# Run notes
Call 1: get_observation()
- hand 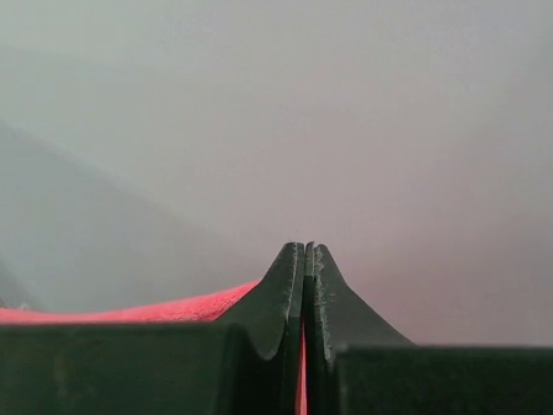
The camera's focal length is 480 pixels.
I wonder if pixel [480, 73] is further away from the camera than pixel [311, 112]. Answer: No.
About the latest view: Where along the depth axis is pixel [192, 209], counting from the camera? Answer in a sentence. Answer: It's roughly 48.0 cm from the lens.
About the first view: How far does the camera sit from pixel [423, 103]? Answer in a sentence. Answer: It's about 31.6 cm away.
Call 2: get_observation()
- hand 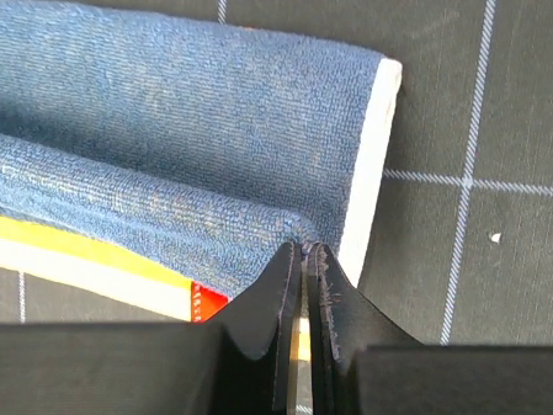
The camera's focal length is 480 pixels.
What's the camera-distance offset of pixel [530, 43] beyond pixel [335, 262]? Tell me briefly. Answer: By about 3.3 cm.
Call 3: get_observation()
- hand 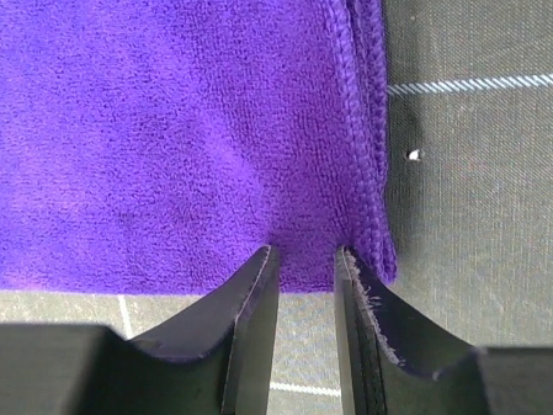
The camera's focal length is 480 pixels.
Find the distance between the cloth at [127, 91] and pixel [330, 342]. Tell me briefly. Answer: About 10.9 cm.
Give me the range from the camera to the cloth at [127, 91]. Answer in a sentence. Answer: I'd estimate 15.3 cm.
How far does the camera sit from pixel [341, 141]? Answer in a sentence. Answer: Its depth is about 13.5 cm.
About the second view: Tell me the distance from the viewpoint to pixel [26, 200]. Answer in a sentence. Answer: That's 18.8 cm.
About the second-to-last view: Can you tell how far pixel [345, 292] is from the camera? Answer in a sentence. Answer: Its depth is about 10.4 cm.
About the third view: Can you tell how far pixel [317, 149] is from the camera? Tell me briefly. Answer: Estimated at 13.9 cm.
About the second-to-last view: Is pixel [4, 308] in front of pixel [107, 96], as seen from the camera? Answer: No.
